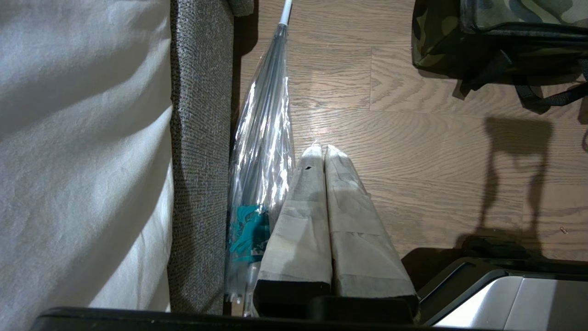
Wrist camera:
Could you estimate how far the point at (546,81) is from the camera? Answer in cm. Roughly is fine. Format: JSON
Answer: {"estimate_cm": 59}
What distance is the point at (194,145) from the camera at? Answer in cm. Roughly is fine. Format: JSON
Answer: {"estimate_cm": 32}
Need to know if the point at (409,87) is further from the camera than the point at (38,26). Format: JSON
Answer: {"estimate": true}
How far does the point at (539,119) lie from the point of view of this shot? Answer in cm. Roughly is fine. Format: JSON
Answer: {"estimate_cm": 59}
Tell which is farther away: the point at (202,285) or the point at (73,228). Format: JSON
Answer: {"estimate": "point at (202,285)"}
